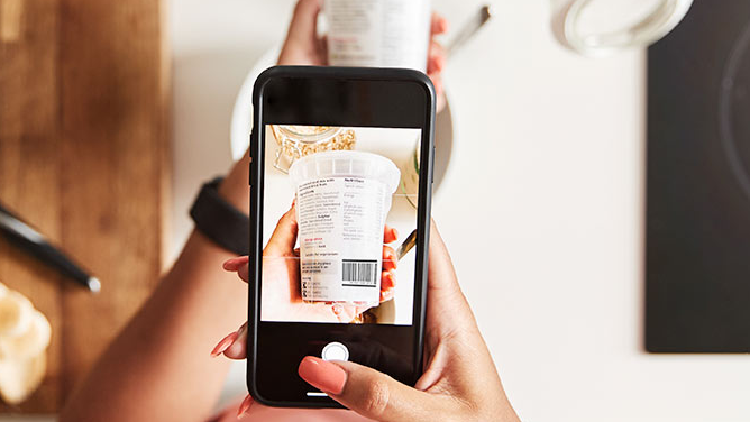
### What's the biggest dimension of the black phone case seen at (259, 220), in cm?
15.1 cm

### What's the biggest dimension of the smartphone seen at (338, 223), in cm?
14.8 cm

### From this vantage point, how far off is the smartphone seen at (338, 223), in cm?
37.3 cm

